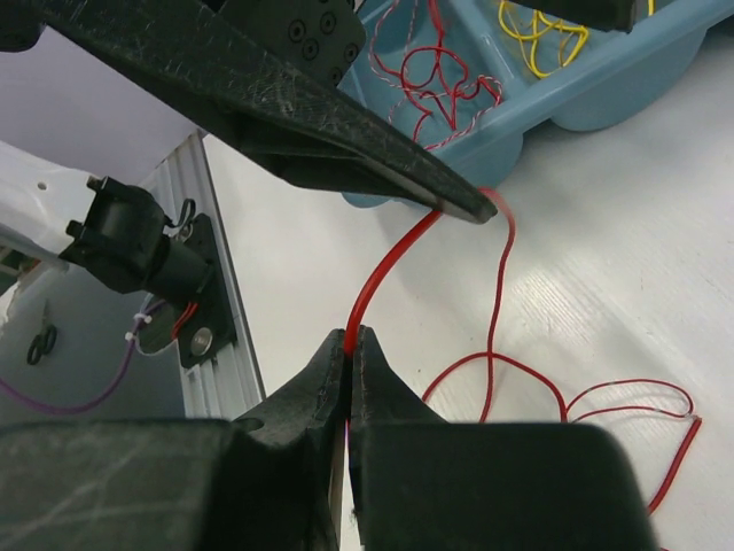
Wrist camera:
How far back from the lens is the point at 621,63? Reply in plain English.
It's 24.6 cm away.
What's the camera's distance to the point at 582,173? Reply in plain English.
32.6 cm or so.
How far is the point at 625,396 from me, looking through this camera? Reply in plain English.
It's 25.6 cm away.
